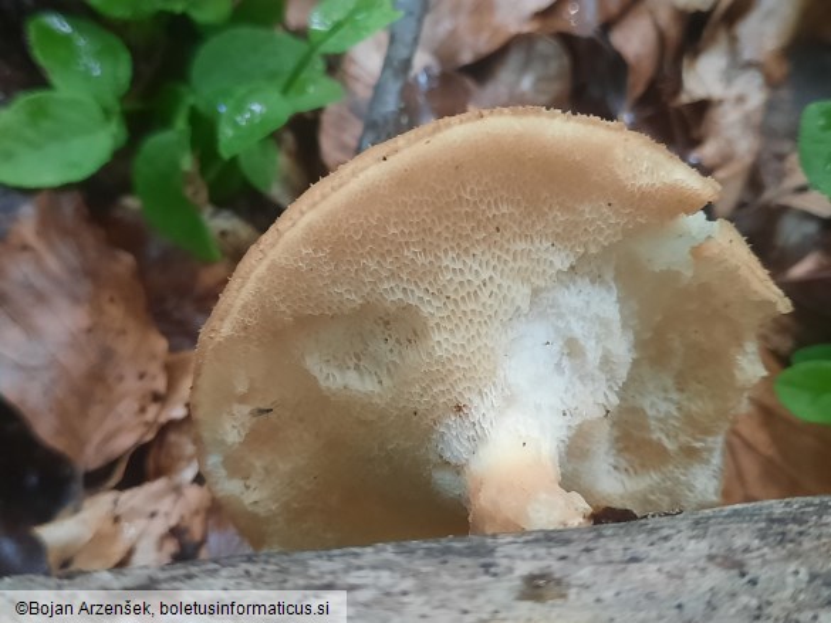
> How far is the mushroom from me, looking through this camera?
16.7 cm
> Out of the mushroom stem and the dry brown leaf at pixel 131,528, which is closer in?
The mushroom stem
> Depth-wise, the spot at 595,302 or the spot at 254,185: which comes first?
The spot at 595,302
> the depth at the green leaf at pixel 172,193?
20.6 cm
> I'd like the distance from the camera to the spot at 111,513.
20.5 cm
